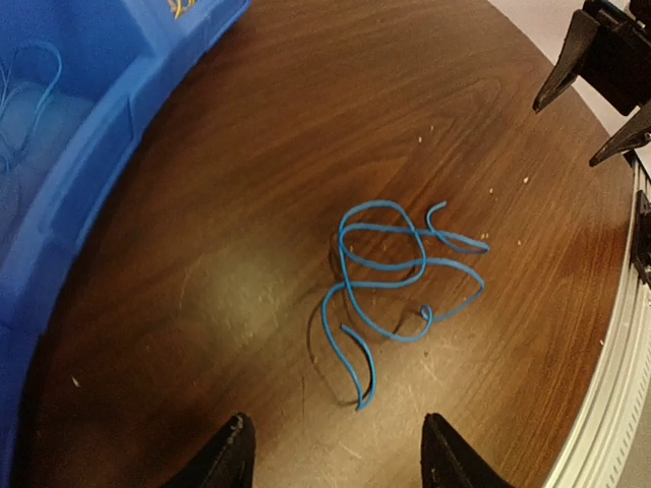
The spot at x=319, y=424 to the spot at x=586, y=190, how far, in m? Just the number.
0.402
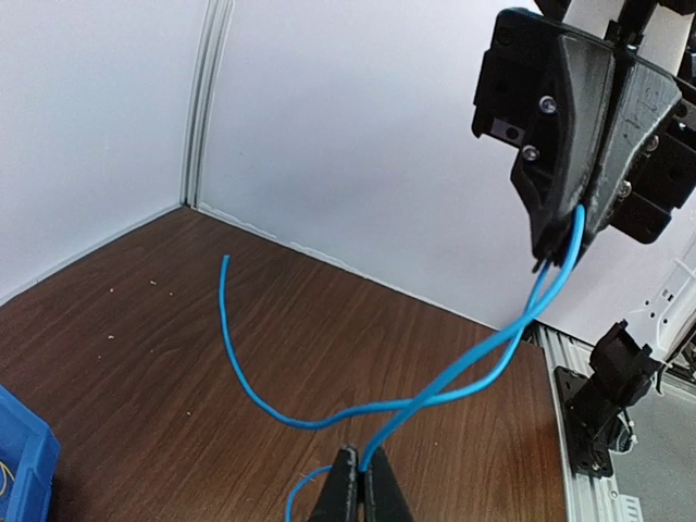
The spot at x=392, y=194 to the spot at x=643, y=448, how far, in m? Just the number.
0.569
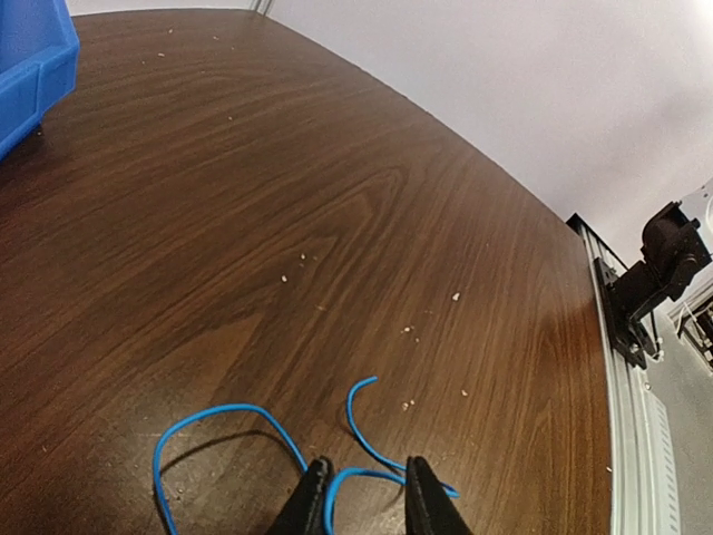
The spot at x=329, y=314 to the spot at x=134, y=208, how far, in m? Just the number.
0.120
